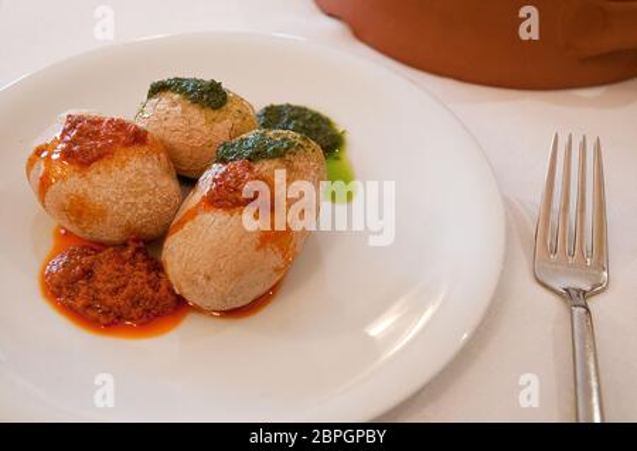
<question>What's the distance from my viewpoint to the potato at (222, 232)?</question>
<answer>34.1 centimeters</answer>
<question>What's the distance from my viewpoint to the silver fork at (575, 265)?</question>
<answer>36.5 centimeters</answer>
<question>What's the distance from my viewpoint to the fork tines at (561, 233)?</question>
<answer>37.1 centimeters</answer>
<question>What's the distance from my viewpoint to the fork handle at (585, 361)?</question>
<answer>32.8 centimeters</answer>
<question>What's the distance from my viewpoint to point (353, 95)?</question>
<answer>43.9 centimeters</answer>
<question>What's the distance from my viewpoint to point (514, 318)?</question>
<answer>35.6 centimeters</answer>
